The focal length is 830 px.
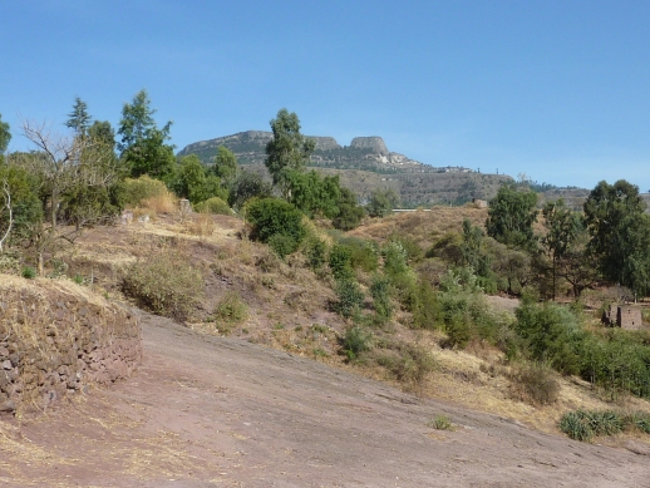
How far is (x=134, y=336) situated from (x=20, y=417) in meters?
5.35

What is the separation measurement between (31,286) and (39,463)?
3463 millimetres

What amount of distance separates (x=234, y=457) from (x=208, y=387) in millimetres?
4584

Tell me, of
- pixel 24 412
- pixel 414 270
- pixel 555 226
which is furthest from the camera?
pixel 555 226

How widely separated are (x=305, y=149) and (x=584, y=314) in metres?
33.9

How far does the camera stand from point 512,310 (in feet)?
134

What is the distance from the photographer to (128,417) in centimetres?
1301

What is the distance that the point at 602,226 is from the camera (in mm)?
71505

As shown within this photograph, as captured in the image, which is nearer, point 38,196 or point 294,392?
point 294,392

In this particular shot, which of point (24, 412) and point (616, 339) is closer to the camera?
point (24, 412)

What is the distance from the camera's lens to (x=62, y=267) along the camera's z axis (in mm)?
21025

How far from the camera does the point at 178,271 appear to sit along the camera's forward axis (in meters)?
28.0

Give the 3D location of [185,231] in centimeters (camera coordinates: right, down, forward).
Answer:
(-591, -52, 3539)

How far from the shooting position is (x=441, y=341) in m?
33.1

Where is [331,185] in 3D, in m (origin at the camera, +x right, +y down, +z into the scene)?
(0.63, -4.98, 70.01)

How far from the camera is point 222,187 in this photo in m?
62.8

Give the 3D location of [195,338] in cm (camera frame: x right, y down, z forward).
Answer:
(-362, 264, 2334)

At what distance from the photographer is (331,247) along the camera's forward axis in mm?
37720

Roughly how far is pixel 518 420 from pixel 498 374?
554cm

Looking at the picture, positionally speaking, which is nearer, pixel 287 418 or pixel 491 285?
pixel 287 418

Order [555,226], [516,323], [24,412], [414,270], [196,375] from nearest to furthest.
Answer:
[24,412] → [196,375] → [516,323] → [414,270] → [555,226]

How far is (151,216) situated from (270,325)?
11579mm

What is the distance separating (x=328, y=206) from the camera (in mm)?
67120
